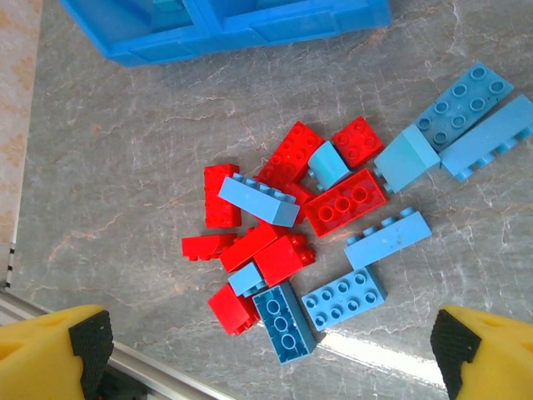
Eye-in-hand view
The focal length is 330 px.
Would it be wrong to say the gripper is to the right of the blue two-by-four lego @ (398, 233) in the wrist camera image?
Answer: yes
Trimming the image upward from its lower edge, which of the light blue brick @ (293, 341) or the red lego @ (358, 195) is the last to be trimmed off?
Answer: the red lego
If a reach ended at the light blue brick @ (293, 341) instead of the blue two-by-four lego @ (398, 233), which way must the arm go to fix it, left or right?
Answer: right
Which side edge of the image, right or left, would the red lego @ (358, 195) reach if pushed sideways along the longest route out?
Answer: left
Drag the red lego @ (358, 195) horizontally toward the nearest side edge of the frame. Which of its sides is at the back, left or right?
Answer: left
